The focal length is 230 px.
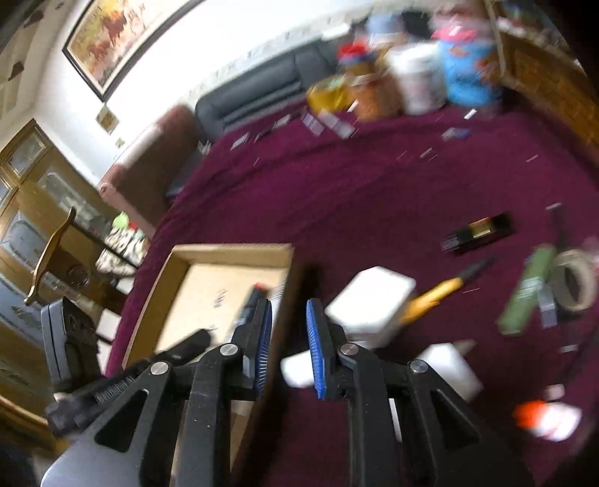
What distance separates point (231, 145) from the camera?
54.7 cm

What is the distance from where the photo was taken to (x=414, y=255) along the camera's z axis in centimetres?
18.4

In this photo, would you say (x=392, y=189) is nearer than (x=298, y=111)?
Yes

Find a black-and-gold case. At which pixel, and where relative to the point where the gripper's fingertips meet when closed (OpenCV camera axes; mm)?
[477,234], offset (159, -46, 16)

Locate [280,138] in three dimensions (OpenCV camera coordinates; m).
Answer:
(-0.014, -0.221, 0.435)

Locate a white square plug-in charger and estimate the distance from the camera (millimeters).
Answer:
(371,300), 154 millimeters

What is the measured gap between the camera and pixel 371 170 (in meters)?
0.27

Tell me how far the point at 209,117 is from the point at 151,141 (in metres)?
0.42

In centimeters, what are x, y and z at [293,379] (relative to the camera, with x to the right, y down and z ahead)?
(0.4, 10.0, 15.3)

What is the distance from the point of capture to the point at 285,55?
3.331ft

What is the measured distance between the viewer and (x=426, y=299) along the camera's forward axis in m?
0.15

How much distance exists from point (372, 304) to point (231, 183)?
1.136 feet

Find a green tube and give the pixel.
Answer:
[528,292]

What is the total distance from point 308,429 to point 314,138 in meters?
0.41

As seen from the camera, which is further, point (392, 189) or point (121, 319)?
point (121, 319)

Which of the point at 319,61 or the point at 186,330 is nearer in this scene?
the point at 186,330

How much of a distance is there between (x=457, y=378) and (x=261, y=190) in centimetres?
33.9

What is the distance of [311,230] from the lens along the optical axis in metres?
0.26

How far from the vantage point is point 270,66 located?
1057mm

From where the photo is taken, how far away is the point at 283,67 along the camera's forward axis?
3.385 feet

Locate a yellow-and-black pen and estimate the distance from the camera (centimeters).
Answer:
(446,290), 14.7 centimeters

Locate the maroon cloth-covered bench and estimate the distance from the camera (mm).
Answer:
(374,187), 249 mm
